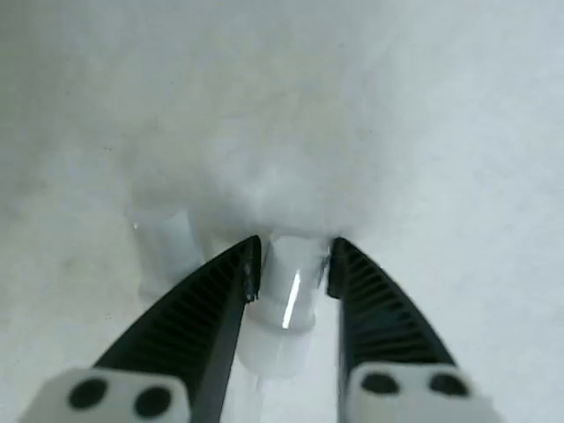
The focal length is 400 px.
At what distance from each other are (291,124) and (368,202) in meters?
0.034

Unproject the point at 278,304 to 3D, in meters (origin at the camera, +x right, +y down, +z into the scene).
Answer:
(0.001, 0.032, 0.132)

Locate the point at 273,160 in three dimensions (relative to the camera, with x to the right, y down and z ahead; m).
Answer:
(-0.001, -0.014, 0.117)

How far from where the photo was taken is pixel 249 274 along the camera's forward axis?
4.69 inches

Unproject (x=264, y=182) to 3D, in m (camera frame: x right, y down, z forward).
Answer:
(-0.003, -0.007, 0.120)

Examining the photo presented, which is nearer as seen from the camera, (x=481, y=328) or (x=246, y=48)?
(x=246, y=48)

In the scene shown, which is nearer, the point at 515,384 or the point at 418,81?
the point at 418,81

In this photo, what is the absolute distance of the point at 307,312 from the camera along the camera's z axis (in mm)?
134

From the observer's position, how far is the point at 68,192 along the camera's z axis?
11.9 cm

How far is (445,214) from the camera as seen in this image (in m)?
0.126

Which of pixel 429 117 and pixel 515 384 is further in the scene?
pixel 515 384

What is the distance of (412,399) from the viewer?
7.3 cm

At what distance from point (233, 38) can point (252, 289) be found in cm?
7.1

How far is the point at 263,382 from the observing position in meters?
0.153

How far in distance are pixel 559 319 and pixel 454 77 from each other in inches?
3.93

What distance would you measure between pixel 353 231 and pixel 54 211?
9.2 cm

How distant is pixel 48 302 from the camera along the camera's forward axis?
0.443ft

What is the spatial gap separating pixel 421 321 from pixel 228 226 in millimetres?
62

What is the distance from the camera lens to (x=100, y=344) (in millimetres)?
143

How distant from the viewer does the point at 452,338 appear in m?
0.147

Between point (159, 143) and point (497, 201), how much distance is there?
104 mm
